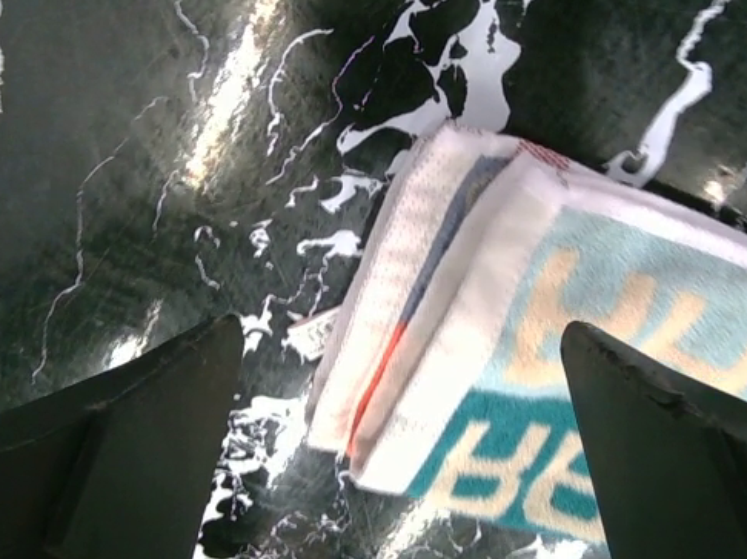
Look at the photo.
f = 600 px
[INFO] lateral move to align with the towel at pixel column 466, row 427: 1.9 cm right.
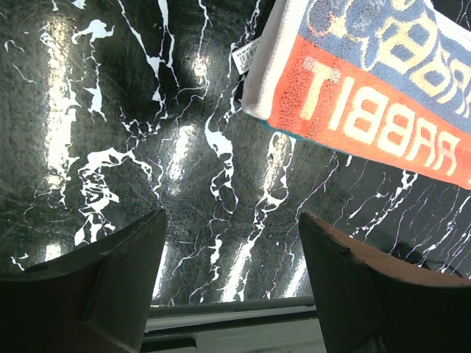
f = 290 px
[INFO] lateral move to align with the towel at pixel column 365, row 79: 9.9 cm right.
